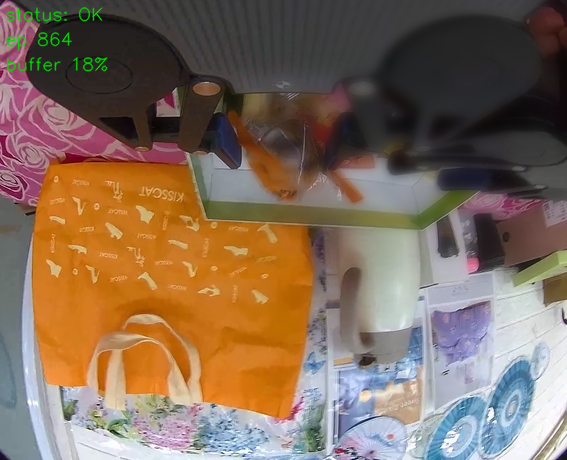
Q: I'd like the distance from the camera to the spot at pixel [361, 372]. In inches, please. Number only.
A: 15.3
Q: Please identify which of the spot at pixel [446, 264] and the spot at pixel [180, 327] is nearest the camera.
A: spot at pixel [180, 327]
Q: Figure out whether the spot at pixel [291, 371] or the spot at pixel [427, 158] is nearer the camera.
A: spot at pixel [427, 158]
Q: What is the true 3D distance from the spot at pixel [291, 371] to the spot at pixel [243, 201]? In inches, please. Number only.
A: 8.9
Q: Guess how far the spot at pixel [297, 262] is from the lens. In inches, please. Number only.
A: 13.1
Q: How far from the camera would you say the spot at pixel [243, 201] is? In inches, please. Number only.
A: 11.5
